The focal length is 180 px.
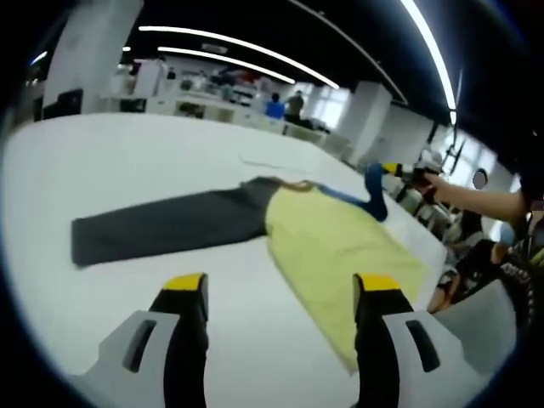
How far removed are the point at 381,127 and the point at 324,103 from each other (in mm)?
2008

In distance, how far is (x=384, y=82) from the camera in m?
3.24

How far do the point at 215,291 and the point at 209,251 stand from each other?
62mm

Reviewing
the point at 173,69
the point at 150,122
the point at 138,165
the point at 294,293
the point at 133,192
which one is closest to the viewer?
the point at 294,293

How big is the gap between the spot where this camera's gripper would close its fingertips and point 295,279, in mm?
115

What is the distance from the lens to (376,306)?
0.215ft

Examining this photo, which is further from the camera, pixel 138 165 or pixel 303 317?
pixel 138 165

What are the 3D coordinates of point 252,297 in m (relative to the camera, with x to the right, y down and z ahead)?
(-0.030, 0.109, 0.182)

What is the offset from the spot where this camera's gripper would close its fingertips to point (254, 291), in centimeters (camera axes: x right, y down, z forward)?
(-2.6, 5.5, 6.6)

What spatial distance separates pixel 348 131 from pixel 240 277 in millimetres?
4650

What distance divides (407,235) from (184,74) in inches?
257.62

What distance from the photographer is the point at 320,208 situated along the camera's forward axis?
419 millimetres

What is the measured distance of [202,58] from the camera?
4090 mm

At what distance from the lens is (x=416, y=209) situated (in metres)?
1.69

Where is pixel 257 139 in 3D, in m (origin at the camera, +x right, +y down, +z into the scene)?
(-0.105, -0.292, 0.839)

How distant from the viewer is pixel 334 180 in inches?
27.11

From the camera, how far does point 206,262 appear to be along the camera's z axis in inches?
7.88

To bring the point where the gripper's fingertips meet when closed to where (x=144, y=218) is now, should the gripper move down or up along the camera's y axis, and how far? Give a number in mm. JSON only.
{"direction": "up", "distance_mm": 24}

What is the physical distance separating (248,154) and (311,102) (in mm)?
5834

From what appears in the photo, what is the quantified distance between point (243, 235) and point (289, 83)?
6.76 metres

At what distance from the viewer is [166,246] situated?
19.1 centimetres

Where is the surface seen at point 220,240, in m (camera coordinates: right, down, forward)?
(-0.082, 0.056, 0.239)

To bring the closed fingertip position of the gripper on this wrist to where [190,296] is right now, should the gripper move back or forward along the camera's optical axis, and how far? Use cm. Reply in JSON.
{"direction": "back", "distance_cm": 4.8}

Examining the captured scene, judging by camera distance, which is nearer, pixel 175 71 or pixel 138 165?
pixel 138 165

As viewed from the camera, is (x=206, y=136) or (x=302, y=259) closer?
(x=302, y=259)

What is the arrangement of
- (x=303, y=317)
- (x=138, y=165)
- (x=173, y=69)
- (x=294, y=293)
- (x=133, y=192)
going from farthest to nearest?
(x=173, y=69), (x=138, y=165), (x=133, y=192), (x=294, y=293), (x=303, y=317)

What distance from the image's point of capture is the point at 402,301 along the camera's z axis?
63 mm
